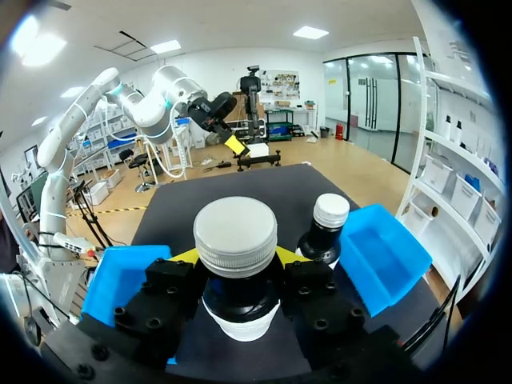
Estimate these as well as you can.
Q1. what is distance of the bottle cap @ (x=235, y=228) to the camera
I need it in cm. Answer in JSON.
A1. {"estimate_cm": 7.8}

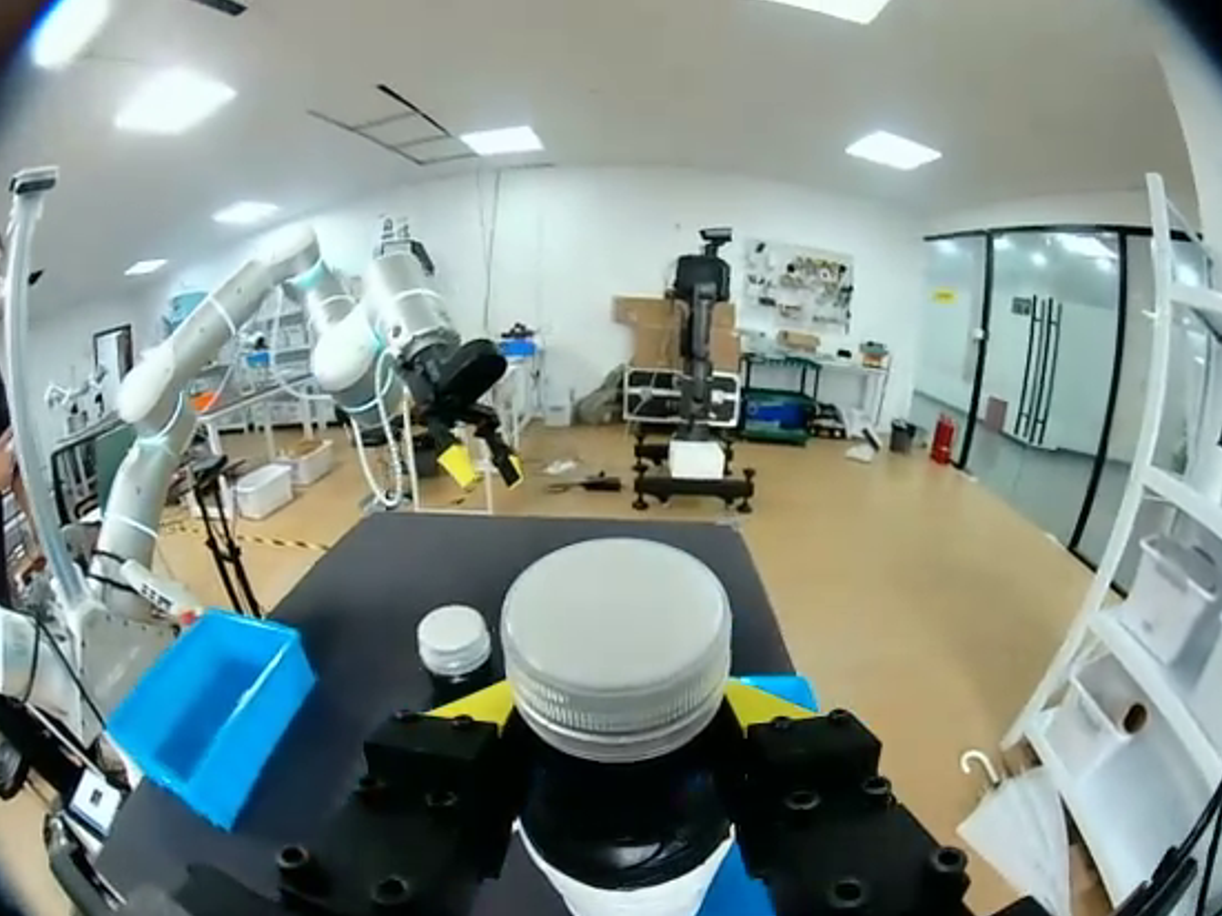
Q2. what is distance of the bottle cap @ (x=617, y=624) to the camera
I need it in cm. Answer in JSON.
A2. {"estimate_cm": 7.9}

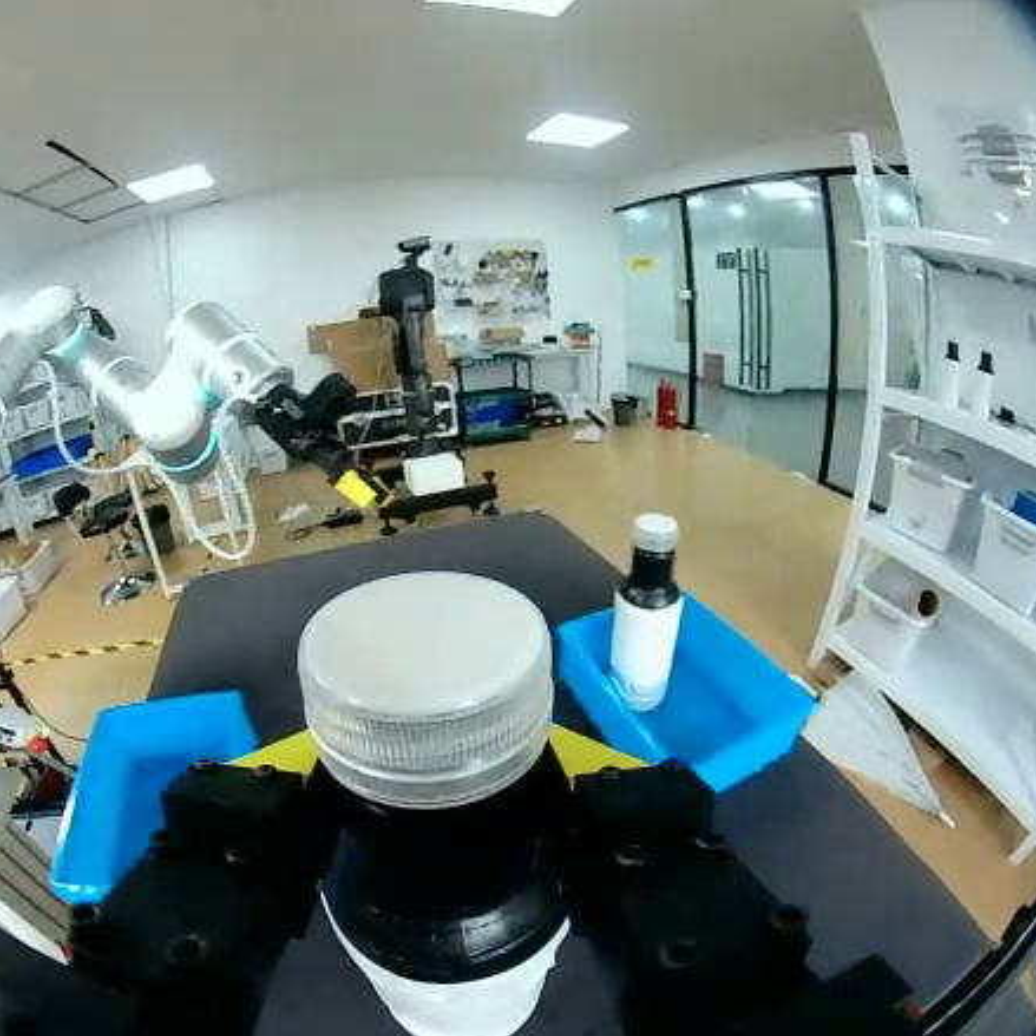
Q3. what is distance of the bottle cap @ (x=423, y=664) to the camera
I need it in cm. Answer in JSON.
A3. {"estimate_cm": 7.9}

